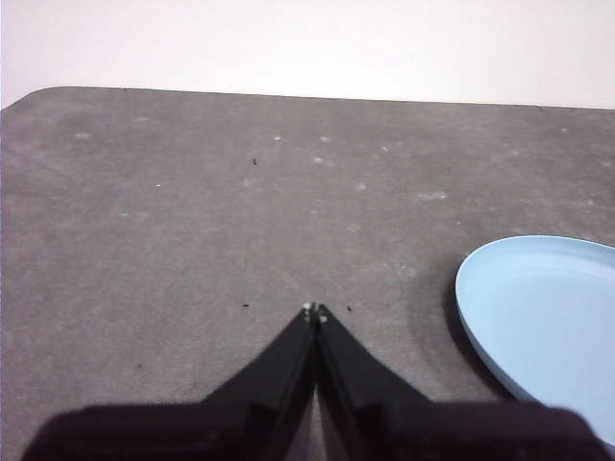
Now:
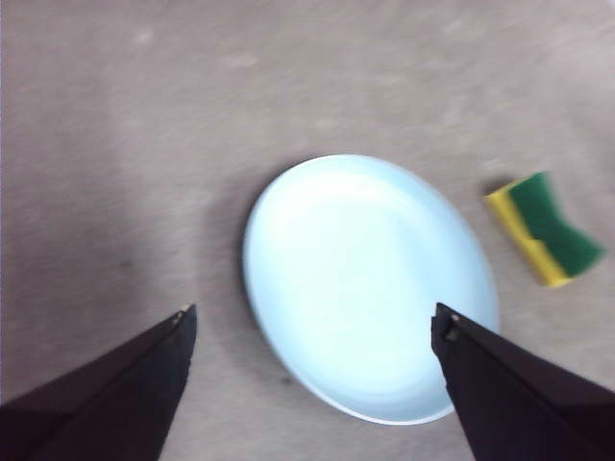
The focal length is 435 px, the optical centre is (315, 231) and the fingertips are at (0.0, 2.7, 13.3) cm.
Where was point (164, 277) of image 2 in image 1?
[379, 321]
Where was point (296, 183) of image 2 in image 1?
[500, 256]
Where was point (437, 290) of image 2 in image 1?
out of view
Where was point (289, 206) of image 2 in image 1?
[495, 273]
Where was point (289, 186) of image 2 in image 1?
[493, 256]
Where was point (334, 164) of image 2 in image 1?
[536, 241]
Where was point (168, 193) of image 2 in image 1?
[380, 268]
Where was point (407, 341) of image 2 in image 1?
out of view
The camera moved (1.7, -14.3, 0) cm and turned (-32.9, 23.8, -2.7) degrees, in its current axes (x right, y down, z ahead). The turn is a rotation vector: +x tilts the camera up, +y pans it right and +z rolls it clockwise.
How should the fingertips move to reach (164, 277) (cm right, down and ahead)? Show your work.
Match in image 1: (379, 321)
Lens distortion: small
Without the rotation = (379, 321) rotated by (32.9, -23.8, 2.7) degrees = (190, 55)
Shift in y = 55 − 277 = -222 px
Pixels from centre = 55 − 231 = -176 px
Depth = (focal length × move down − pixels from centre × move ahead) ÷ shift = (435 × (-14.3) − (-176) × 0) ÷ (-222) = (-6220.5 − 0) ÷ (-222) = -6220.5 ÷ (-222) = 28.0 cm
Right of the camera = (x − centre x) × depth ÷ focal length = (164 − 315) × 28.0 ÷ 435 = -9.7 cm
Down from the camera = (y − centre y) × depth ÷ focal length = (277 − 231) × 28.0 ÷ 435 = 3.0 cm
From the fingertips = (right, down, depth) − fingertips = (-9.7, 3.0, 28.0) − (0.0, 2.7, 13.3) = (-9.7, 0.3, 14.7) cm
If I closed now, would that point be between the fingertips? no
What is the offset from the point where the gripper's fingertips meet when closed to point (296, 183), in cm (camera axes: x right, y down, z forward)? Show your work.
Match in image 1: (500, 256)
Lens distortion: small
Without the rotation = (500, 256) rotated by (32.9, -23.8, 2.7) degrees = (321, -5)
Shift in y = -5 − 183 = -188 px
Pixels from centre = -5 − 231 = -236 px
Depth = (focal length × move down − pixels from centre × move ahead) ÷ shift = (435 × (-14.3) − (-236) × 0) ÷ (-188) = (-6220.5 − 0) ÷ (-188) = -6220.5 ÷ (-188) = 33.1 cm
Right of the camera = (x − centre x) × depth ÷ focal length = (296 − 315) × 33.1 ÷ 435 = -1.4 cm
Down from the camera = (y − centre y) × depth ÷ focal length = (183 − 231) × 33.1 ÷ 435 = -3.7 cm
From the fingertips = (right, down, depth) − fingertips = (-1.4, -3.7, 33.1) − (0.0, 2.7, 13.3) = (-1.4, -6.4, 19.8) cm
If I closed now, would that point be between the fingertips? no
